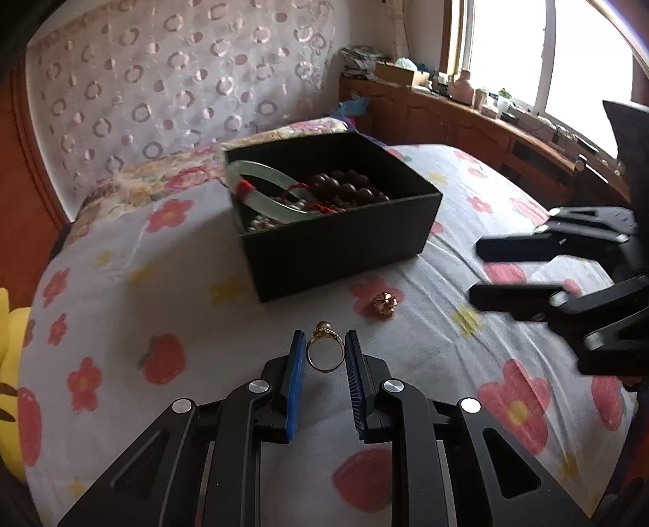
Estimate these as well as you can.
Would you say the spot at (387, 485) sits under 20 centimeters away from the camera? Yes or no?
yes
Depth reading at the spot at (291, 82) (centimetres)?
161.0 centimeters
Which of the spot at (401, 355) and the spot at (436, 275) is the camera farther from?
the spot at (436, 275)
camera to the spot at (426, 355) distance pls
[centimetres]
13.2 centimeters
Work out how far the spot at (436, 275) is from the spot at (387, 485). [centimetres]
14.4 centimeters
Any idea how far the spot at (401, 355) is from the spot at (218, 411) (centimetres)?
10.3 centimeters
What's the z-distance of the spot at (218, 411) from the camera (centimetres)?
6.7 centimeters
